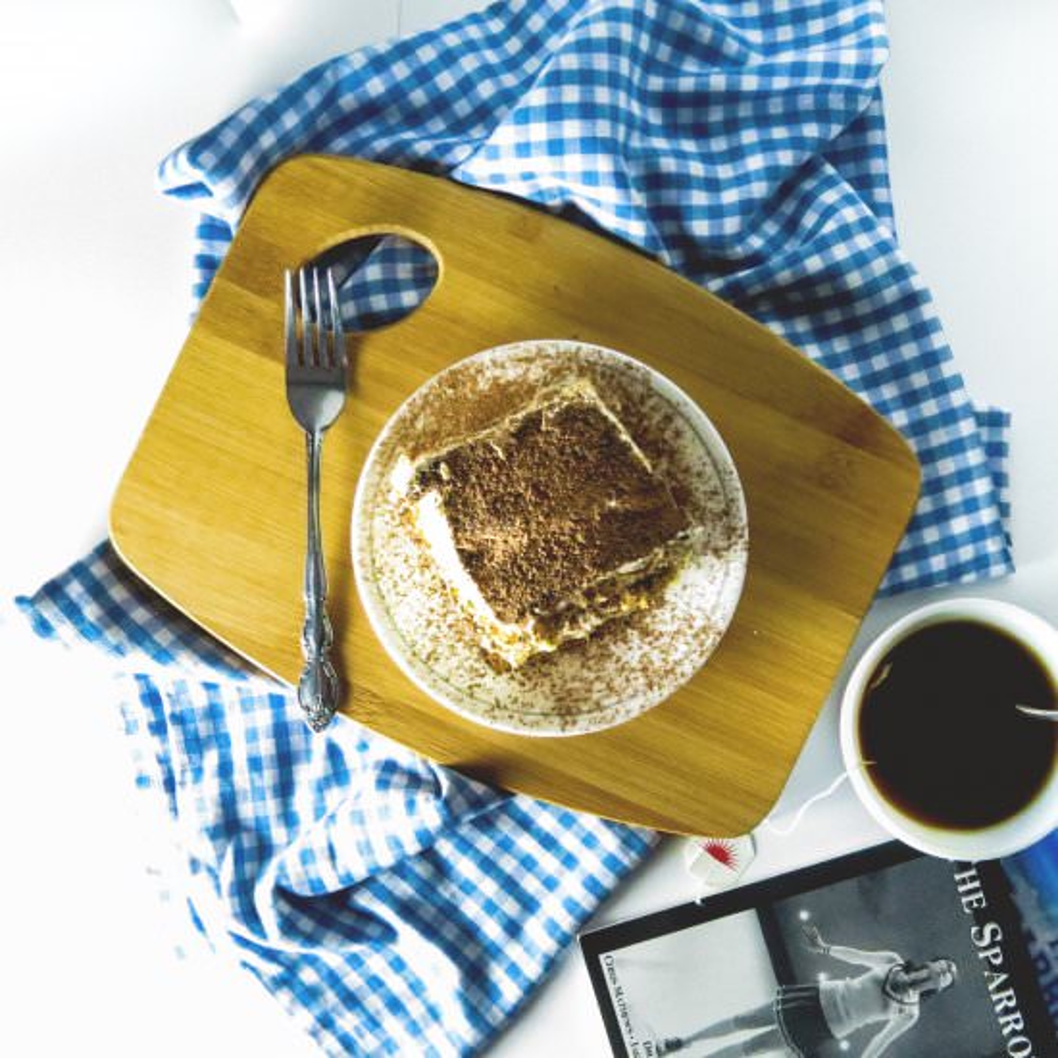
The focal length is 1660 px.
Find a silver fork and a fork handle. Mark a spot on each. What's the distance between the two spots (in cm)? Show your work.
Silver fork: at (316, 416), depth ≈ 65.2 cm
Fork handle: at (318, 620), depth ≈ 64.9 cm
Offset across the image ≈ 8.0 cm
Depth offset = 65.2 - 64.9 = 0.3 cm
Straight-line distance = sqrt(offset across the image^2 + depth offset^2) = sqrt(8.0^2 + 0.3^2) = 8.0 cm
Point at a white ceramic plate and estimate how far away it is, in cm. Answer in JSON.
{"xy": [618, 645], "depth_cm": 65.6}
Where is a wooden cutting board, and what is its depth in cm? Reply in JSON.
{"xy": [481, 301], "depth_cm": 66.8}
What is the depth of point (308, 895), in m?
0.71
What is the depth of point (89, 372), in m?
0.72
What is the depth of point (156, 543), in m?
0.66
